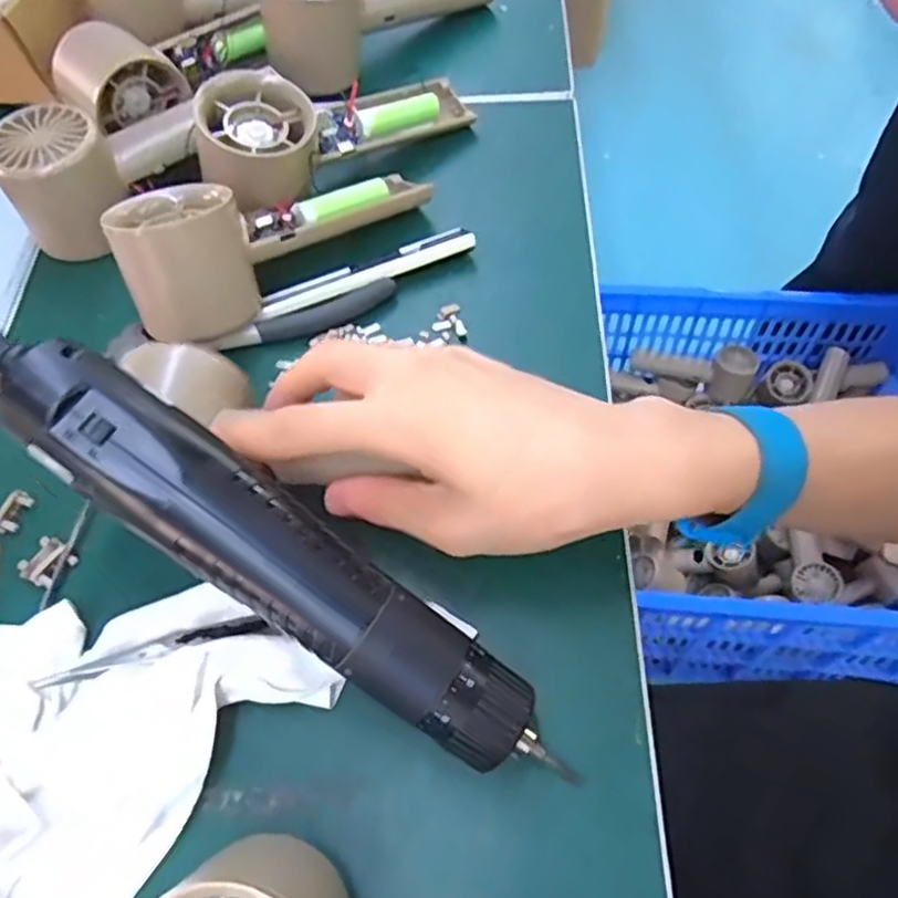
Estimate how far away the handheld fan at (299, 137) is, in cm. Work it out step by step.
Endpoints: (194, 119), (475, 119)
Real span ≈ 15.2 cm
Span in the image = 475 - 194 = 281 px
Focal length ≈ 730 px
Depth = focal length * real span / span in the image = 730 * 15.2 / 281 = 39.5 cm
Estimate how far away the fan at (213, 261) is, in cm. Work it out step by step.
Endpoints: (104, 214), (426, 201)
Real span ≈ 15.7 cm
Span in the image = sqrt((426 - 104)^2 + (214 - 201)^2) = 322 px
Depth = focal length * real span / span in the image = 730 * 15.7 / 322 = 35.6 cm
